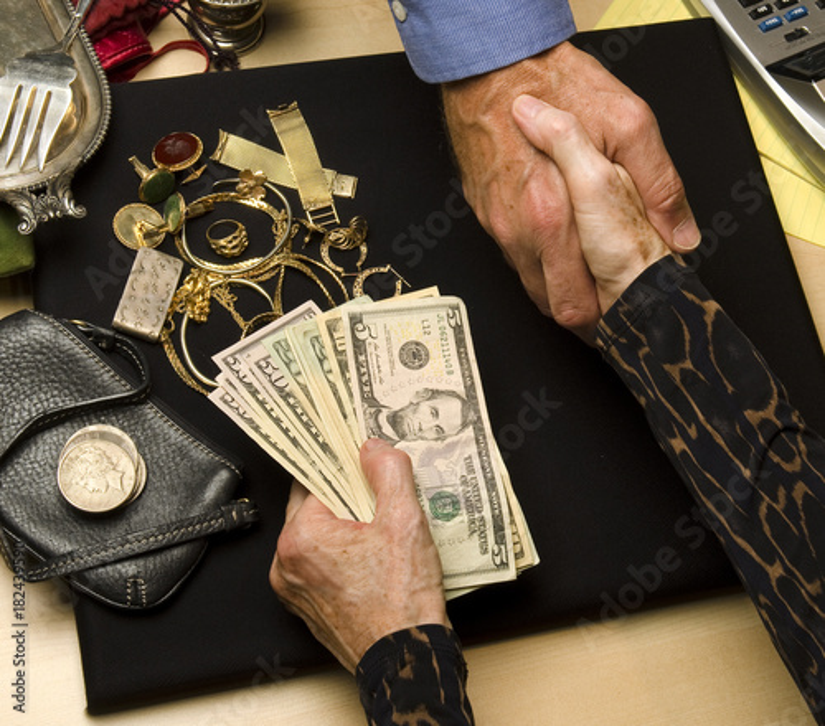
Width across the silver coin seen at x=99, y=469, please. Don't use digits.

four centimetres

Width across the gold bracelet seen at x=187, y=324, please. Don't use digits.

five centimetres

What's the camera depth reading for the gold bracelet seen at x=187, y=324? Don't use digits.

seventy-six centimetres

How long is the fan of dollar bill in reality? Don't use digits.

eighteen centimetres

So how far is the fan of dollar bill seen at x=395, y=405 from the gold bracelet seen at x=187, y=324? Don't use digits.

twelve centimetres

